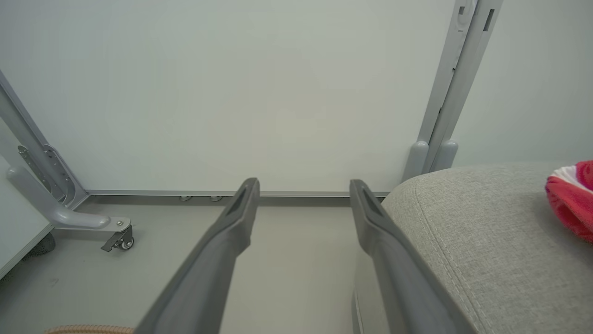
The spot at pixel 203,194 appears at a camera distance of 660 mm.
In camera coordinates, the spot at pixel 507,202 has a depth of 209 mm.
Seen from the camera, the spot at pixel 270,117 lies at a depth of 515 mm.
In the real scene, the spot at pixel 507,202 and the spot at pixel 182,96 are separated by 566 mm, point to point.
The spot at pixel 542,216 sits 188 mm from the camera.
